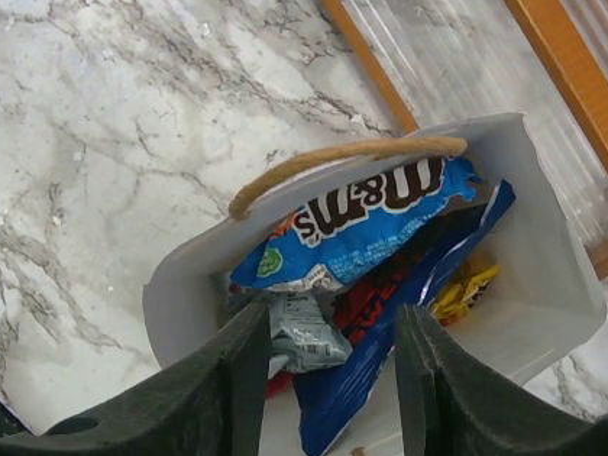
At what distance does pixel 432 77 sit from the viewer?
1.327 feet

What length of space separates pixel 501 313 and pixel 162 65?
0.917ft

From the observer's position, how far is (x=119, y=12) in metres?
0.408

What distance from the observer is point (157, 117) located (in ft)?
1.328

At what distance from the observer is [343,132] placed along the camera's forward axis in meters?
0.404

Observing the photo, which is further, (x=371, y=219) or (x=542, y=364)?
(x=371, y=219)

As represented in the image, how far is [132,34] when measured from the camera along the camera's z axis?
16.04 inches

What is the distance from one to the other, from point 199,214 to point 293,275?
0.493 feet

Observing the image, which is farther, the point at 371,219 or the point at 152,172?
the point at 152,172

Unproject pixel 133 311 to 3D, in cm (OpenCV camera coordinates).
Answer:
(-11.5, 5.7, 39.9)

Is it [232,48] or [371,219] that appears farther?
[232,48]

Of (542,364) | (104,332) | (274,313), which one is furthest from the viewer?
(104,332)

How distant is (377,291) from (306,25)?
0.222m

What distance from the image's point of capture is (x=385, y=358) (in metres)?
0.218

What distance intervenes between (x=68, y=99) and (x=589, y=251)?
38.2cm

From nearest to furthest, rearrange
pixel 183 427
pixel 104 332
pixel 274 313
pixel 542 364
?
pixel 183 427 → pixel 542 364 → pixel 274 313 → pixel 104 332

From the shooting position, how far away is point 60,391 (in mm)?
397

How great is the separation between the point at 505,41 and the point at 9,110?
1.147 ft

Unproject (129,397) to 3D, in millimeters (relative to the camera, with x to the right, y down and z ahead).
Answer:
(-26, 26, 89)

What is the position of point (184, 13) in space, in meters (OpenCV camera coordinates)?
(-0.082, -0.148, 0.408)

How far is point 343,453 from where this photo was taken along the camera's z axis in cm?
20.4

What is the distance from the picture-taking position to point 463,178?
230mm

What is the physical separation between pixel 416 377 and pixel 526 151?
0.444ft
